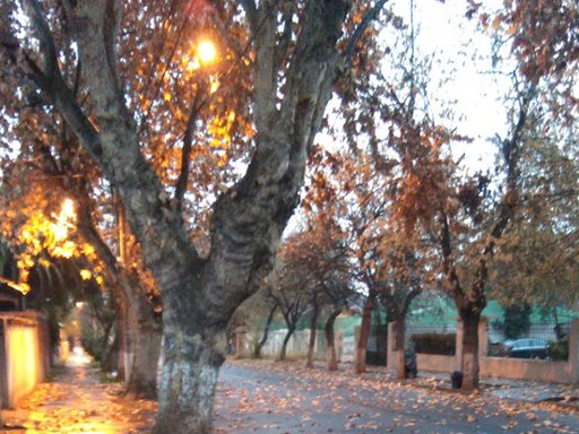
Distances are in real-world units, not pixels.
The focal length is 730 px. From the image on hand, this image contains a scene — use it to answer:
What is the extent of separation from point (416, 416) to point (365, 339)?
17637 millimetres

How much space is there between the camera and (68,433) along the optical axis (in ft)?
37.9

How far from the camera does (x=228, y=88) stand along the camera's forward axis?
11015 millimetres

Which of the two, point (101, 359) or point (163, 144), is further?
point (101, 359)

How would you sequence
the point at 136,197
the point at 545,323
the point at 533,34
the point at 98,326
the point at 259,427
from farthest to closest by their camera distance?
the point at 98,326 → the point at 545,323 → the point at 259,427 → the point at 533,34 → the point at 136,197

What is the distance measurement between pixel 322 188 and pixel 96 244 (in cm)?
541

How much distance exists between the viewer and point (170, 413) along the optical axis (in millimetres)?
7923

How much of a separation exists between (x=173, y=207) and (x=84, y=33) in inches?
86.8

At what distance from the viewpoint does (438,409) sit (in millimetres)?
15734

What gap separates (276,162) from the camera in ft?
25.6

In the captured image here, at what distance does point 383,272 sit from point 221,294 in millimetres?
13338

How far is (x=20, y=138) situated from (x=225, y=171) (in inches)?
153

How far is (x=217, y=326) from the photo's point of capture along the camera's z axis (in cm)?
800

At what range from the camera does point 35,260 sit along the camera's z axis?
27478 millimetres

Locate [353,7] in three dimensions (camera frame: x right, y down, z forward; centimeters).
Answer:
(83, -272, 949)

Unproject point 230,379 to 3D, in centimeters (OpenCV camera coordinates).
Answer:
(-212, 579, 2622)

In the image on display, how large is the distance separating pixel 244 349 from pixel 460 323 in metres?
31.4

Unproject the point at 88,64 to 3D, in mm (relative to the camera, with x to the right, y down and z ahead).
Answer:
(-2251, -1706, 8262)

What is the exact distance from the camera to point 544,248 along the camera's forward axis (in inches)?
665

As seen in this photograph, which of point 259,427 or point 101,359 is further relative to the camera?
point 101,359

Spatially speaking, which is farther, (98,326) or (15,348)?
(98,326)

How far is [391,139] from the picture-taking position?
1139cm

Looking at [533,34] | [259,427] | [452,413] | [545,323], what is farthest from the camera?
[545,323]
